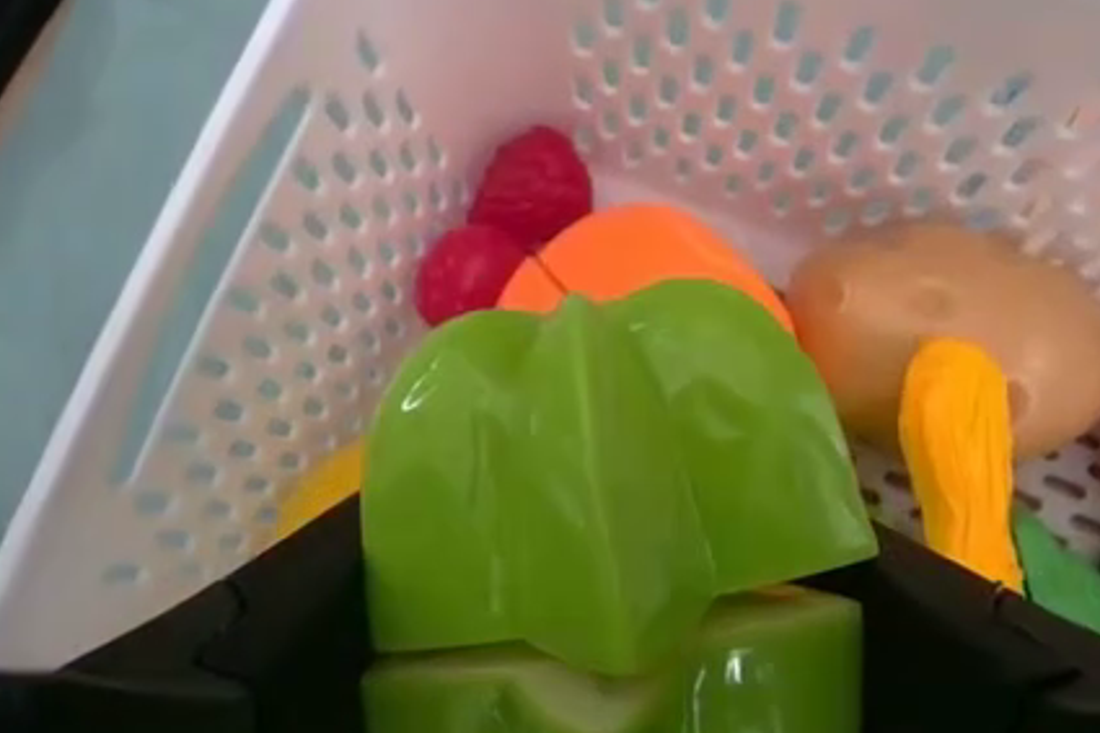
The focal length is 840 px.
Question: quick check: the tan potato or the green pepper near x=612, y=477 closer to cam? Reply in plain English.
Answer: Looking at the tan potato and the green pepper near x=612, y=477, the camera sits closer to the green pepper.

Question: Distance, the tan potato near x=909, y=283 to the red raspberry near x=531, y=203? Reply in plain English.
Answer: The direct distance between the tan potato near x=909, y=283 and the red raspberry near x=531, y=203 works out to 7.4 centimeters.

Question: Please check if the green pepper near x=612, y=477's width goes beyond 8.7 centimeters.
Answer: No

Question: distance camera the red raspberry near x=531, y=203
Reply in plain English.
Answer: The estimated depth of the red raspberry near x=531, y=203 from the camera is 17.5 centimeters.

